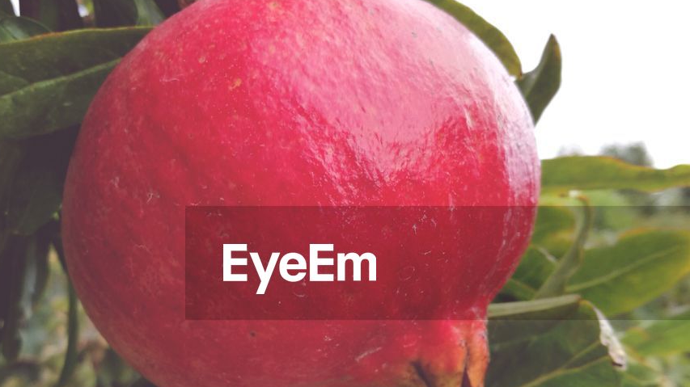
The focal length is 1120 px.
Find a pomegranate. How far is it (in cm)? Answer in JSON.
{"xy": [302, 148], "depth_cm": 18.3}
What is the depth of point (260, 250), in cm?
18.7
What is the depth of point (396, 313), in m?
0.197
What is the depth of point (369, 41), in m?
0.193
